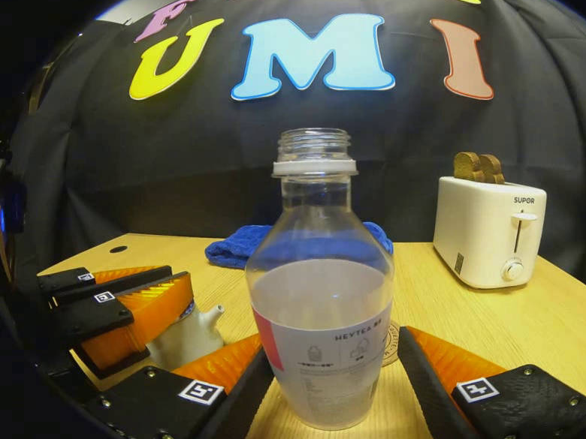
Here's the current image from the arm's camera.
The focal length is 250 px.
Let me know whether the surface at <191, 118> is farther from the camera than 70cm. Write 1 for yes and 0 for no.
0
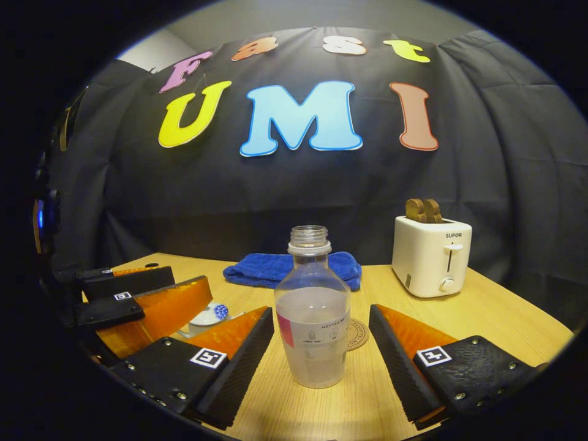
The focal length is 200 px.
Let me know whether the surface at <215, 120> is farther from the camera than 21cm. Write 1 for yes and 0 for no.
1
